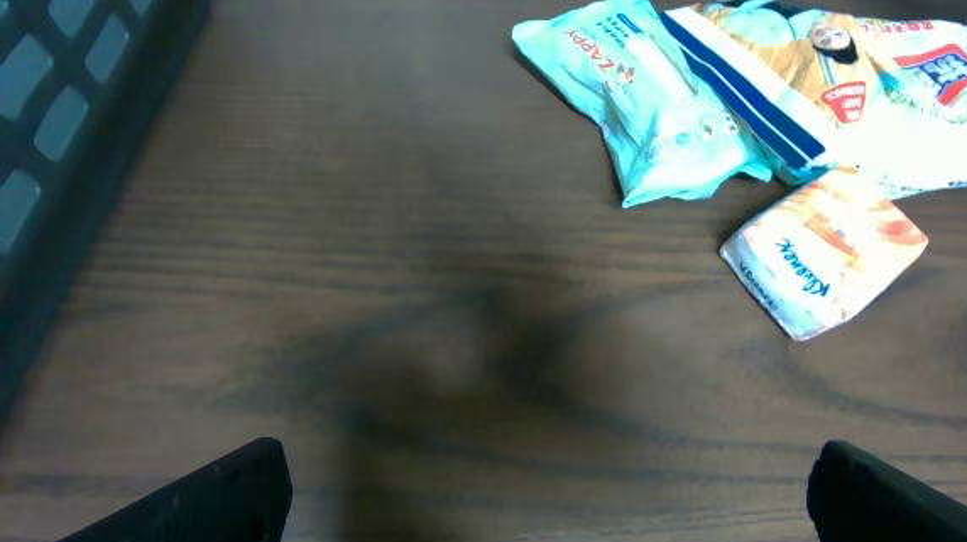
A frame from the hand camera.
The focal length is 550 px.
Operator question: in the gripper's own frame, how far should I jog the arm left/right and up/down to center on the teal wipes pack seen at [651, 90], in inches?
Right 2.0 inches; up 1.5 inches
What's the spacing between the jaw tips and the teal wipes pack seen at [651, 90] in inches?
8.1 inches
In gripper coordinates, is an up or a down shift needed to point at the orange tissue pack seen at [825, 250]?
Down
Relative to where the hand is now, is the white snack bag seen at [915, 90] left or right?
Right
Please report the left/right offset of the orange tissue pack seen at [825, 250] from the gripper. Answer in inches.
Right 4.8 inches
